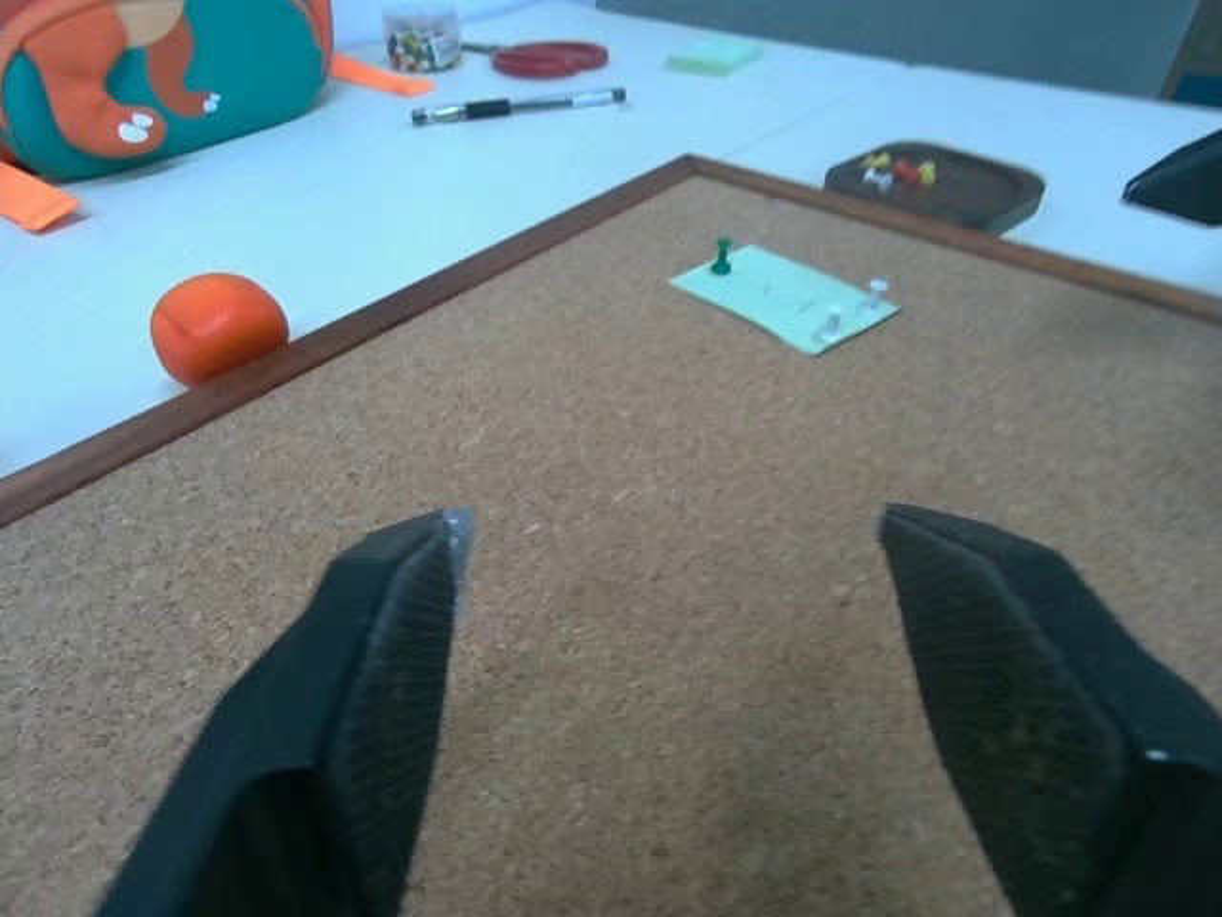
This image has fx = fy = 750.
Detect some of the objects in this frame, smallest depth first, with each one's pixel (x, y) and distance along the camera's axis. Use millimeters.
- brown cork board: [682, 682], 158 mm
- orange ball: [205, 327], 240 mm
- green sticky note pad: [810, 310], 272 mm
- black tray: [993, 197], 356 mm
- black pen: [610, 96], 513 mm
- clear plastic container: [417, 37], 568 mm
- red scissors: [531, 60], 583 mm
- green sticky note pad: [711, 56], 591 mm

